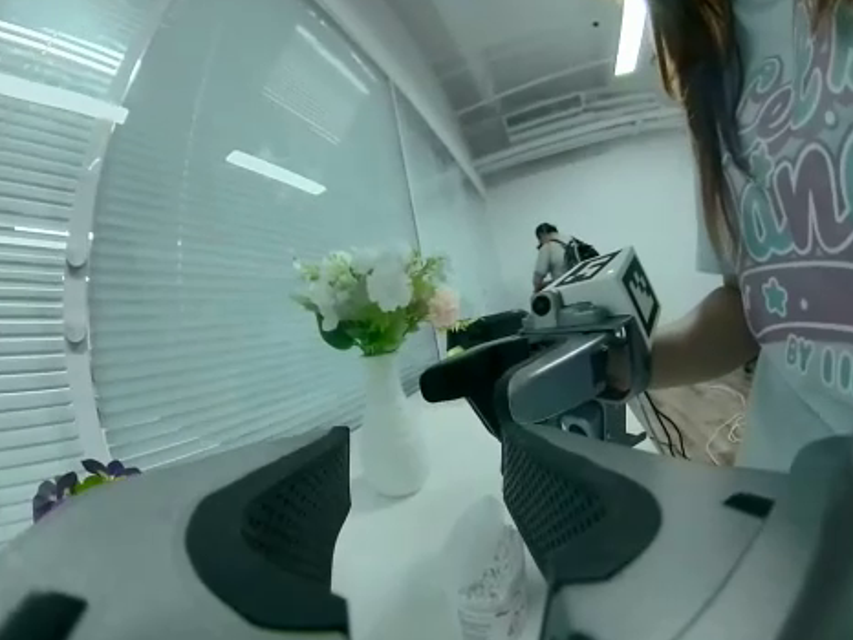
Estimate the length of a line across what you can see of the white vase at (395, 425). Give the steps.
True size ≈ 7.5 cm
Edges: (361, 430), (416, 422)
Size in pixels = √((416 − 361)² + (430 − 422)²) = 56 px
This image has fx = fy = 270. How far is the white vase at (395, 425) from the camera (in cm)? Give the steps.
Distance = focal length × true size ÷ size in pixels = 270 × 7.5 ÷ 56 = 36.2 cm
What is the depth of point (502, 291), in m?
3.04
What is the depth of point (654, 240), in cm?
251.5
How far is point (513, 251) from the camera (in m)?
3.17
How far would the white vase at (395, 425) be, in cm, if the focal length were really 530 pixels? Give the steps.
Distance = focal length × true size ÷ size in pixels = 530 × 7.5 ÷ 56 = 71.0 cm
